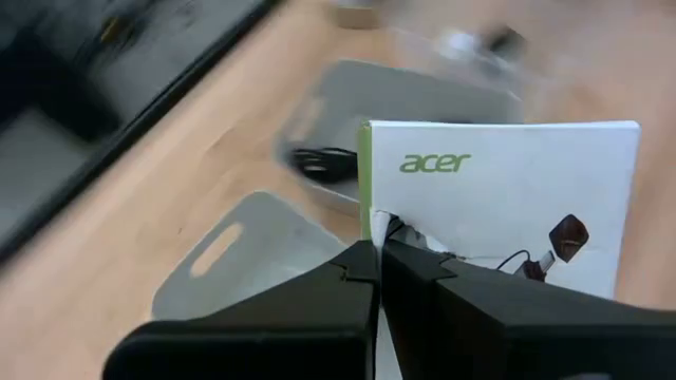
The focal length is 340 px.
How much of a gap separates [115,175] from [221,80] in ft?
0.645

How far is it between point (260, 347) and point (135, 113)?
0.541m

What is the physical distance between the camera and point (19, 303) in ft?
1.278

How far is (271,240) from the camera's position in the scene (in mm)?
345

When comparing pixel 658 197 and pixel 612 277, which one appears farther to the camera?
pixel 658 197

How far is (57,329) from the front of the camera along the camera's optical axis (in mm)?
365

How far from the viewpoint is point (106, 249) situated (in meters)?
0.403

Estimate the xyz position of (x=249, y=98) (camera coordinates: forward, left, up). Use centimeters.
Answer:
(47.6, 12.7, 13.2)

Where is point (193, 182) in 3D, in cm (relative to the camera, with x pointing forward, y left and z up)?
(42.6, 18.4, 1.4)

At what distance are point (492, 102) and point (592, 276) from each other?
228mm

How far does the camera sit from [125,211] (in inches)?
16.73

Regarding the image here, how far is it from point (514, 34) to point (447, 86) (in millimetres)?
202

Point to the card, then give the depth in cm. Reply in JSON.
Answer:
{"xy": [496, 201], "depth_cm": 10.9}

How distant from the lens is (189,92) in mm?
504

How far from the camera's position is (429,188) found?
0.354ft

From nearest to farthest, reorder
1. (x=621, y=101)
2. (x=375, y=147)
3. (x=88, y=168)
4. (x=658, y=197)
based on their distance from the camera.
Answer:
(x=375, y=147)
(x=658, y=197)
(x=621, y=101)
(x=88, y=168)

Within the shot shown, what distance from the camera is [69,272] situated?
15.62 inches

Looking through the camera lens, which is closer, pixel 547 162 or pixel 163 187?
pixel 547 162
